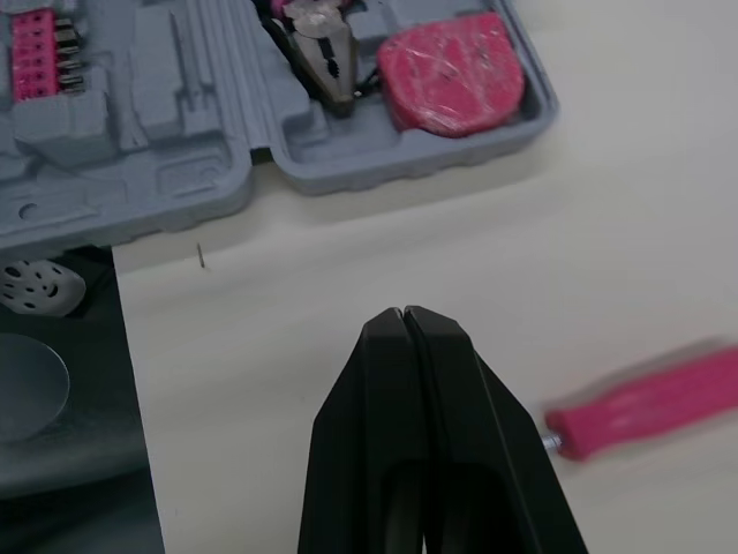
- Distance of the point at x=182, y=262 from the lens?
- 18.1 cm
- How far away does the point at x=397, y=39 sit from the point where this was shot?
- 19.4 cm
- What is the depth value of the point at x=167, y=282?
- 17.8 cm
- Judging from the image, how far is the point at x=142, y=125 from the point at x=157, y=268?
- 5.8 cm
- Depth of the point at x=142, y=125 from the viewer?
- 17.9 cm
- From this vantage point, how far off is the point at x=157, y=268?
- 17.9 cm
